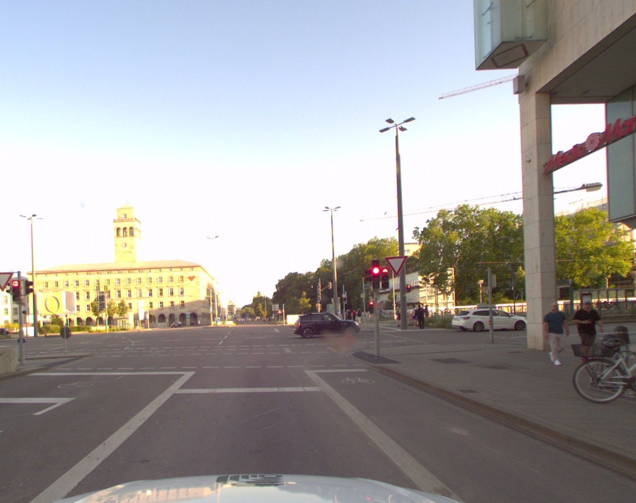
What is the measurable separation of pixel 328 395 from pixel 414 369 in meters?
3.98

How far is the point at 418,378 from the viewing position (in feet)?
31.6

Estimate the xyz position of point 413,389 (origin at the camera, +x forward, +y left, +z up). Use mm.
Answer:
(8672, -1942, -2871)

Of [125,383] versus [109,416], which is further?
[125,383]

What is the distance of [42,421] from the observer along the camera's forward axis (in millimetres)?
5396

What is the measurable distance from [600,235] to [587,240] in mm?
2796

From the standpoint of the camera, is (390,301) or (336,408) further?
(390,301)

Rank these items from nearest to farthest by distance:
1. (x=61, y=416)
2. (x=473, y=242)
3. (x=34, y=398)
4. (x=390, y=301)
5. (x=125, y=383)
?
1. (x=61, y=416)
2. (x=34, y=398)
3. (x=125, y=383)
4. (x=390, y=301)
5. (x=473, y=242)

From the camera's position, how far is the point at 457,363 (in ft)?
42.5

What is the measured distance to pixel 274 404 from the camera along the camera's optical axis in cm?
701

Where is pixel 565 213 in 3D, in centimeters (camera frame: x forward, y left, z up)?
(8415, -4292, 563)

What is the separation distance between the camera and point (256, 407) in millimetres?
6711

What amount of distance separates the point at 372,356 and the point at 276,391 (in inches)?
307

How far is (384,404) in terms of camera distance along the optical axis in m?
7.18

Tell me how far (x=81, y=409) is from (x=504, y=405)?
7.07 meters

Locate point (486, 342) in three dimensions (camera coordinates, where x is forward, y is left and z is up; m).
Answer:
(20.04, -7.58, -4.27)

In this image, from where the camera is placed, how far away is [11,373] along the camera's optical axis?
388 inches

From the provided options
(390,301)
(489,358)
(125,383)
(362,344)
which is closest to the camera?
(125,383)

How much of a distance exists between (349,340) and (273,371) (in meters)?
11.9

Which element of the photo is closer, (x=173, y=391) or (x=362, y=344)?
(x=173, y=391)

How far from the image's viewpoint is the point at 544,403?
6965 mm

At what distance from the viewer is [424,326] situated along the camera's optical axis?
3158 cm

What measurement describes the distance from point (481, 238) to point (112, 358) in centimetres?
8171
